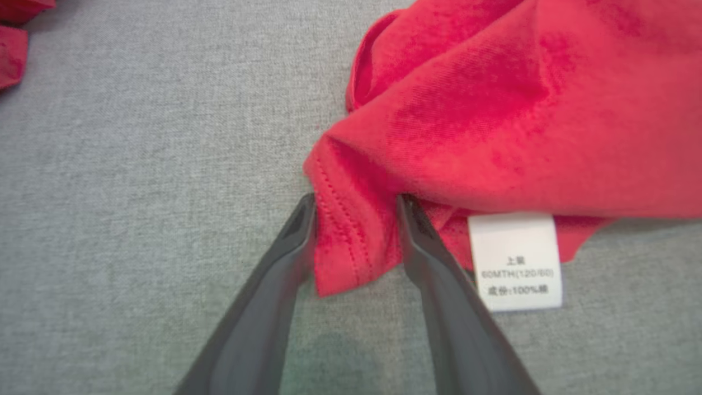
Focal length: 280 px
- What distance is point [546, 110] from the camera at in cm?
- The camera is separated from point [546, 110] by 8.8cm.
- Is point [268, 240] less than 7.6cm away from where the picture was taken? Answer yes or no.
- no
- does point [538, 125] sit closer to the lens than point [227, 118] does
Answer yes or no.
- yes
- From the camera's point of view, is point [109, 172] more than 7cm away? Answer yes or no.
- yes
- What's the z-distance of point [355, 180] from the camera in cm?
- From the viewpoint of this photo, point [355, 180] is 9.7cm away.
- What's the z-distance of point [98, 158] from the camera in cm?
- Seen from the camera, point [98, 158] lies at a depth of 10.6cm.
